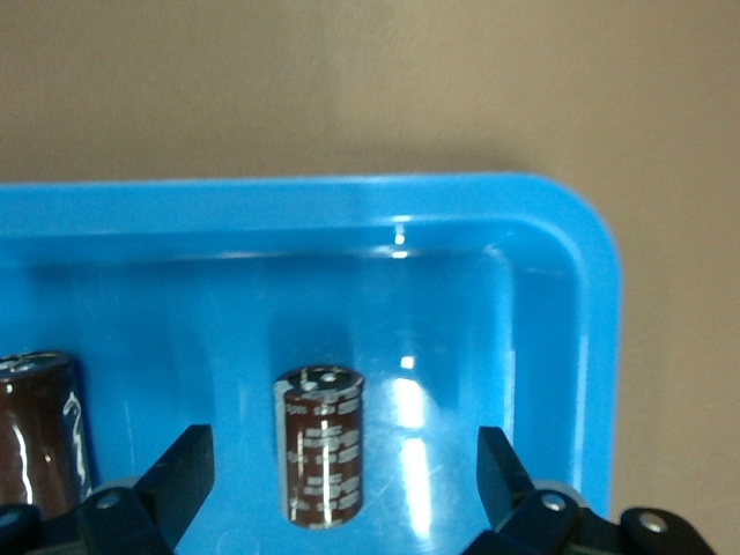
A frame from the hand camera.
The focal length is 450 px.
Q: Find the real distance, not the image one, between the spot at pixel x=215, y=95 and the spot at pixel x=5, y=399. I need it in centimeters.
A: 11cm.
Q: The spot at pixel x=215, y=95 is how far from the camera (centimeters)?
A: 15cm.
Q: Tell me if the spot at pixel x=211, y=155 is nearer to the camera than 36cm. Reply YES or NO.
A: YES.
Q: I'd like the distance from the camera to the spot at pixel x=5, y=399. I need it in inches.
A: 5in.
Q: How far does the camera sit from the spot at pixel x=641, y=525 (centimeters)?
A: 9cm.
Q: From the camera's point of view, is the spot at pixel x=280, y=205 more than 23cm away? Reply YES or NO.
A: NO.
